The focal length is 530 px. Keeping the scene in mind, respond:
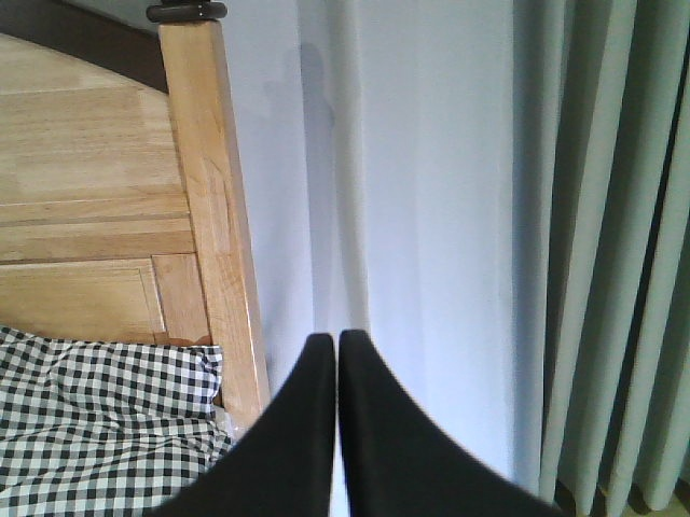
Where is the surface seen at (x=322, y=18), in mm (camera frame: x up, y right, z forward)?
(296, -16, 735)

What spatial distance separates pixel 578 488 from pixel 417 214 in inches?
28.85

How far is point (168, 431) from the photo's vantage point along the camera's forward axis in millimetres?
707

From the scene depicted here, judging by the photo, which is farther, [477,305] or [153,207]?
[477,305]

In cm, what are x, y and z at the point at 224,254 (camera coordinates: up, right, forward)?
(-2.7, -14.8, 72.4)

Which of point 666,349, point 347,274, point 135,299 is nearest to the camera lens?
point 135,299

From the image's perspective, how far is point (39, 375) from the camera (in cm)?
73.1

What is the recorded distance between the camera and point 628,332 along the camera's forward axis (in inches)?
37.78

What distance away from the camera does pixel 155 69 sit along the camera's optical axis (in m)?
0.652

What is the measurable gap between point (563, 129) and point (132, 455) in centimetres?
79.0

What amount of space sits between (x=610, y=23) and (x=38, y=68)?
77.4 centimetres

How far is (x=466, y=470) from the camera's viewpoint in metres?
0.068

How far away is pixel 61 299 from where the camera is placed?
0.768 m

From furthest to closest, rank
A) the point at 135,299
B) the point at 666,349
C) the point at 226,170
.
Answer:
the point at 666,349, the point at 135,299, the point at 226,170

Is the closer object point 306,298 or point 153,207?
point 153,207

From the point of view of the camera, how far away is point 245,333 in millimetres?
765

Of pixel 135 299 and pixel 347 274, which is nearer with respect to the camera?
pixel 135 299

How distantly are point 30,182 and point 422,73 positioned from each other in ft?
1.804

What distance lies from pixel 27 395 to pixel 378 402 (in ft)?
2.488

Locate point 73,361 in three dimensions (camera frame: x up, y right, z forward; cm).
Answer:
(-17.6, -36.3, 75.1)

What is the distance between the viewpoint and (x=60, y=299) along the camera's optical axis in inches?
30.22

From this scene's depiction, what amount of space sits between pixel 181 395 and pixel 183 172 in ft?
1.017

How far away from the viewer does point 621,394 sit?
40.22 inches
